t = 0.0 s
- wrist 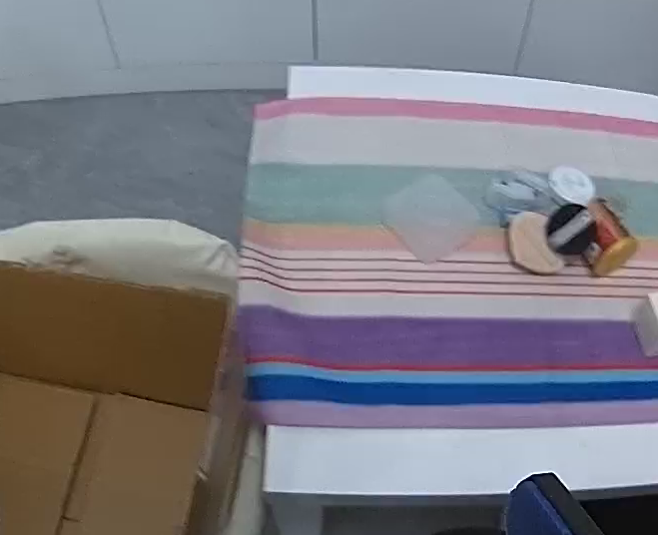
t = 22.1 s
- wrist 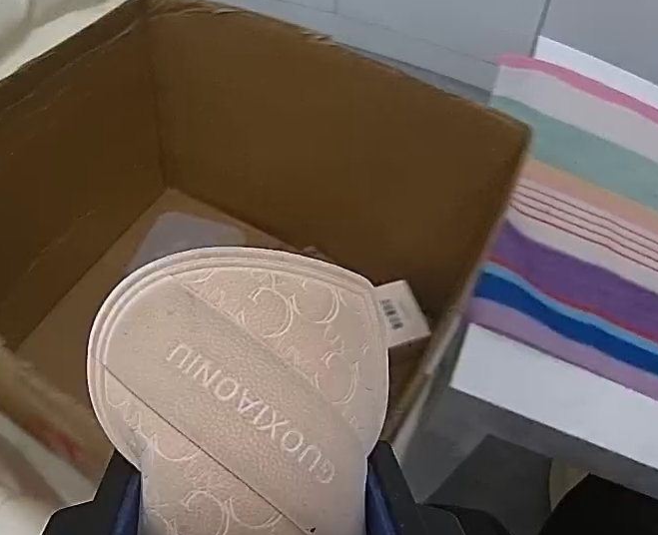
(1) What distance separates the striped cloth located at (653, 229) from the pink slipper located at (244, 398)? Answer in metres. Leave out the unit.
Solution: 0.58
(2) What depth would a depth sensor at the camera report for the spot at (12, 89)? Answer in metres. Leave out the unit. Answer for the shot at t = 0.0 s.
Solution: 1.37
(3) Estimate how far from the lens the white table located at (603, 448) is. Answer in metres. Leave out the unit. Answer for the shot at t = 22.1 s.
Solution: 0.42
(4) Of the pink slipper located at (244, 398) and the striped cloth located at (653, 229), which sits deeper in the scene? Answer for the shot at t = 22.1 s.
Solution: striped cloth
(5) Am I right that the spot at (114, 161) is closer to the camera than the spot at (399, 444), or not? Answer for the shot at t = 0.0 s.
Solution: No.
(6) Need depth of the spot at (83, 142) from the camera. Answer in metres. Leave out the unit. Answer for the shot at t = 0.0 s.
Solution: 1.32
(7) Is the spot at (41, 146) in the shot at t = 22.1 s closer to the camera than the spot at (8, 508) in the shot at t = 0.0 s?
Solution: Yes.
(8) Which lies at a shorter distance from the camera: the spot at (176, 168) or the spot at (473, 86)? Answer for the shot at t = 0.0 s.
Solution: spot at (473, 86)
